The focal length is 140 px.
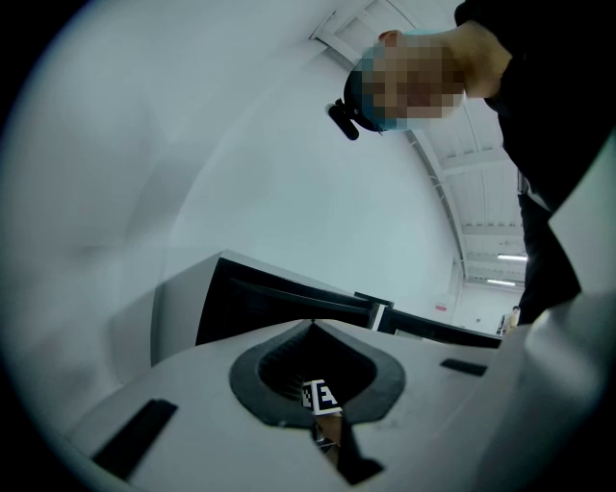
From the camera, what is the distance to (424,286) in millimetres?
1533

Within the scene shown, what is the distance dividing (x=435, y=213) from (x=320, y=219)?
2137 mm

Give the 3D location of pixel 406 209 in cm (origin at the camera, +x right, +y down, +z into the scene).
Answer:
(88.4, -32.4, 114.1)

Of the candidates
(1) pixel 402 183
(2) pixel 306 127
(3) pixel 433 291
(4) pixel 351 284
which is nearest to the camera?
(2) pixel 306 127

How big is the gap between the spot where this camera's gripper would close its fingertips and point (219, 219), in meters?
0.427

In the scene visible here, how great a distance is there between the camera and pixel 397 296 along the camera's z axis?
43.47 inches

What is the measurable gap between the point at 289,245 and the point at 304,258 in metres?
0.086

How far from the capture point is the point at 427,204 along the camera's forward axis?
4.947ft

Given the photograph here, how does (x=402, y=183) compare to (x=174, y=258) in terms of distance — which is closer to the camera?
(x=174, y=258)

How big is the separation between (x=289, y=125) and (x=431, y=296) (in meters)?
2.634

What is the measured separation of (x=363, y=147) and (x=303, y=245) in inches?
30.17

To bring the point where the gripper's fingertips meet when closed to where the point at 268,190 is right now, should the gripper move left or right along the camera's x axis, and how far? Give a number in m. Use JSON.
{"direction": "left", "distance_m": 0.150}

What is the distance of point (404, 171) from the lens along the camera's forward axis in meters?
1.143

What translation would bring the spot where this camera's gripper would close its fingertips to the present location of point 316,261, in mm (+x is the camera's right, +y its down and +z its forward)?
(26, 16, 508)

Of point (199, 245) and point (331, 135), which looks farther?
point (331, 135)

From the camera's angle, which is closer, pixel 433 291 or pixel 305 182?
pixel 305 182

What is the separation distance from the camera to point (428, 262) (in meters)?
1.555

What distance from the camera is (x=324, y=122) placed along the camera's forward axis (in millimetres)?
624

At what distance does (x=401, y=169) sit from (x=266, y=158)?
125.5cm

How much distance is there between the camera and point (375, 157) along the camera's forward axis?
87.2 cm

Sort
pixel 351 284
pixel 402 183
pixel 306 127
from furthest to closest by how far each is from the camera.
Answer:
pixel 402 183 → pixel 351 284 → pixel 306 127

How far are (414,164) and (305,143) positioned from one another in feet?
4.911

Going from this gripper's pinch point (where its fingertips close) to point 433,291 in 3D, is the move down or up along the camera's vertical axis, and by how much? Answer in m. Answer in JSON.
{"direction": "down", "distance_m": 0.659}

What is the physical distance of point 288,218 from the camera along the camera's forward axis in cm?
53.7

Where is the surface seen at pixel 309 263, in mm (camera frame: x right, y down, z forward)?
(5, 75, 599)

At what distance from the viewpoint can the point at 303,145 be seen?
22.16 inches

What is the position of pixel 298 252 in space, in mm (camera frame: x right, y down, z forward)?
(-37, 25, 568)
